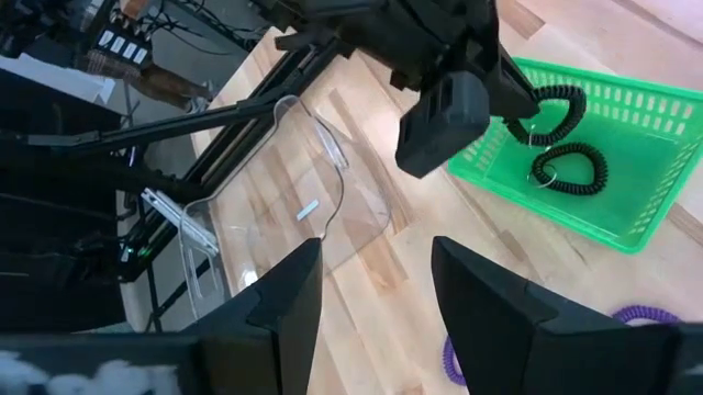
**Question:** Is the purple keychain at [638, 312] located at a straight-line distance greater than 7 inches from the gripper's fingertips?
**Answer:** Yes

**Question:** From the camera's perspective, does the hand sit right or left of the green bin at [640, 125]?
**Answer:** left

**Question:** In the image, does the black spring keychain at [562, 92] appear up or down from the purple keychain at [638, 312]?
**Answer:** up

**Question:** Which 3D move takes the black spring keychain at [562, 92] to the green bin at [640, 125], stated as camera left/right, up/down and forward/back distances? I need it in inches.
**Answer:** 3.4 right, 0.6 down, 1.5 forward

